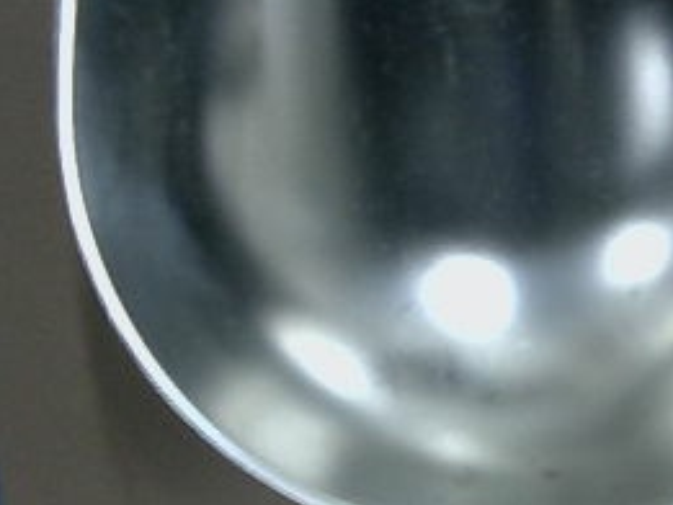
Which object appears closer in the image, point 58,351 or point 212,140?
point 212,140

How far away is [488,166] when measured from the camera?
0.517 feet

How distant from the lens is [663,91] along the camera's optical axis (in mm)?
158

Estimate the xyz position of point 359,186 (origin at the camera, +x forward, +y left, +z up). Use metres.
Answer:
(0.157, -0.003, 0.009)

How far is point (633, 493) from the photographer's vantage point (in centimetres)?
15.3

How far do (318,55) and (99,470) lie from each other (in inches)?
2.76

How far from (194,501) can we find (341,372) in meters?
0.042

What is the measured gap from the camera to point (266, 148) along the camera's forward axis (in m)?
0.156

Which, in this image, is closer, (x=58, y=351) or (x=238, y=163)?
(x=238, y=163)

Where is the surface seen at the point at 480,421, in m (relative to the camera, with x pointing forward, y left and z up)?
(0.152, -0.019, -0.022)

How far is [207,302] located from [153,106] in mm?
26

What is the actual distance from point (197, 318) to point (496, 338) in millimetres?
39

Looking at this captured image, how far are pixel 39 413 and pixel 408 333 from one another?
0.192 ft

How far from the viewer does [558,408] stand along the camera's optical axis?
153 mm

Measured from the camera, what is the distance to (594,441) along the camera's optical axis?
152mm

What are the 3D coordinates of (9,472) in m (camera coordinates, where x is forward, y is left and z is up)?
(0.178, 0.048, -0.033)

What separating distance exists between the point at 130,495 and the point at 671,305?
84 mm

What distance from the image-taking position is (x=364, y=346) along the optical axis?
0.153 m

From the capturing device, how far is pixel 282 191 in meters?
0.156

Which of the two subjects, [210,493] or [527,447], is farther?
[210,493]

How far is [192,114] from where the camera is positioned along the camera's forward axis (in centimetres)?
15.5
